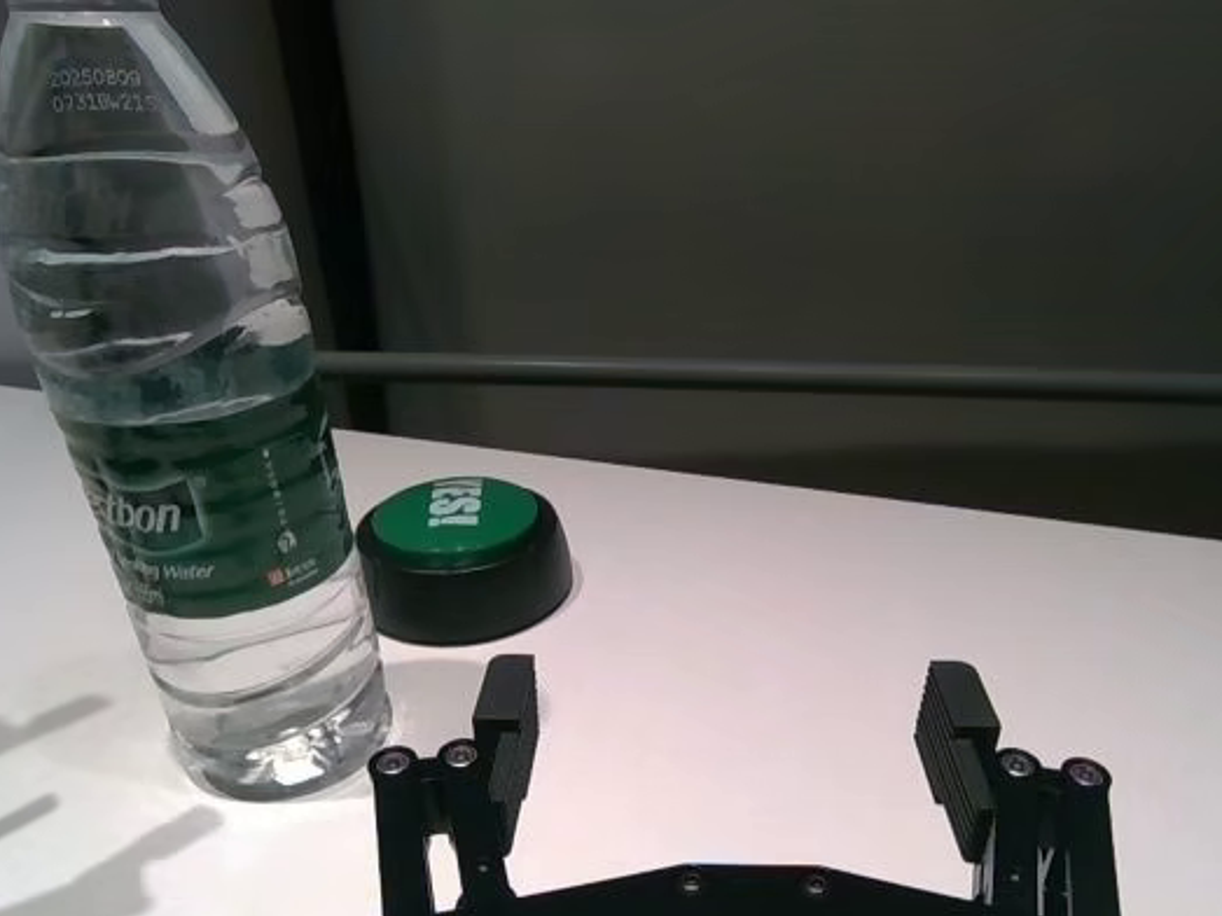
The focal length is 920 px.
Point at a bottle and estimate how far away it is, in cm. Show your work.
Position in the image: (146, 255)
Edges: (59, 421), (311, 358)
Apparent size = sqrt((311 - 59)^2 + (421 - 358)^2) = 260 px
Real size ≈ 5.6 cm
Distance = focal length * real size / apparent size = 920 * 5.6 / 260 = 19.8 cm
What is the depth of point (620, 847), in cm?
25.2
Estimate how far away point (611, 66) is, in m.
0.764
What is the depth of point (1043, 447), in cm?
89.8
